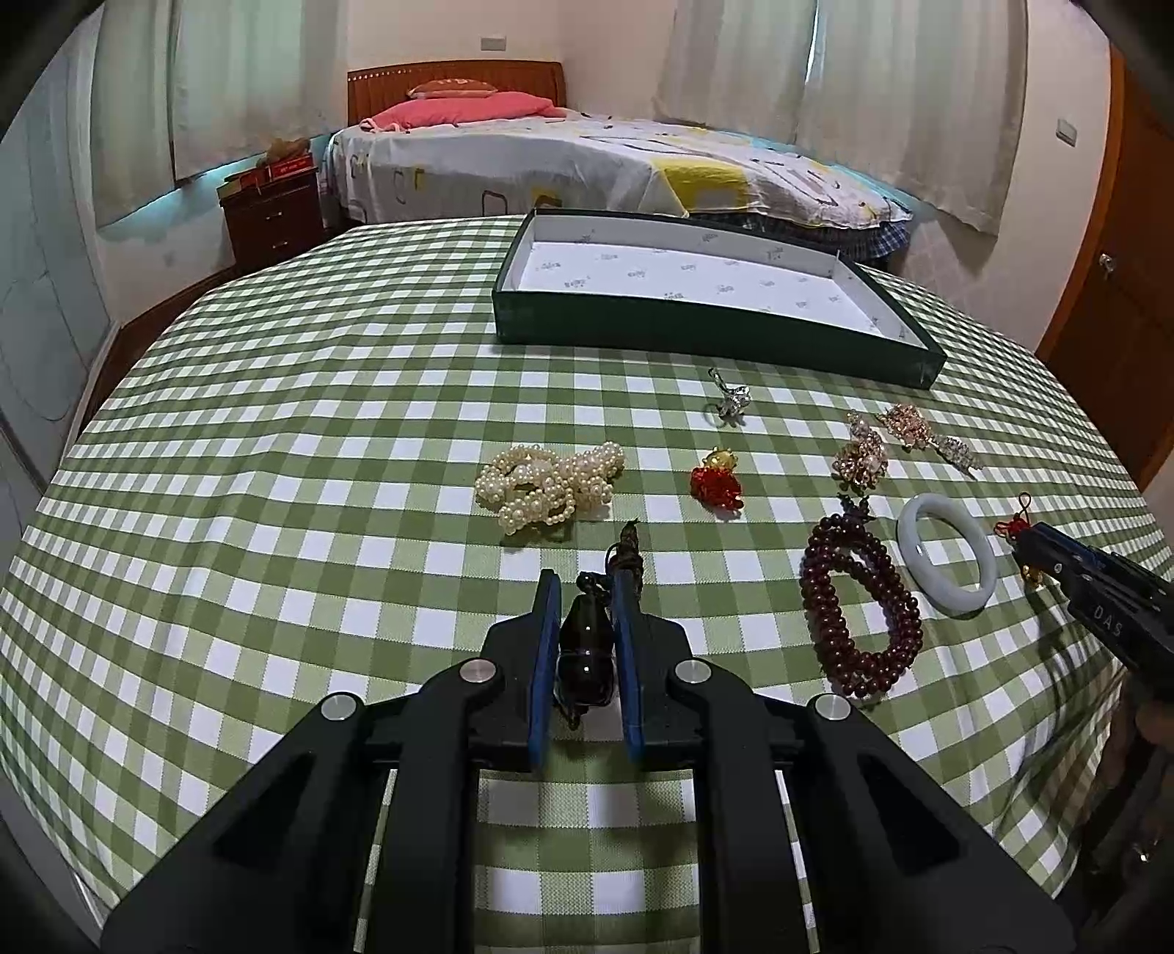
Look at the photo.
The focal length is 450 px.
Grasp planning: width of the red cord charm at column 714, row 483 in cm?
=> 2.0cm
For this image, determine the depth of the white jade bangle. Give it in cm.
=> 14.8cm
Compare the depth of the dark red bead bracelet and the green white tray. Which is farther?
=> the green white tray
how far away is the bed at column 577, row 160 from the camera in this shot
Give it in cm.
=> 60.0cm
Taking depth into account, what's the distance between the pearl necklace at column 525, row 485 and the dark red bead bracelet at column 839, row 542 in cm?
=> 13.4cm
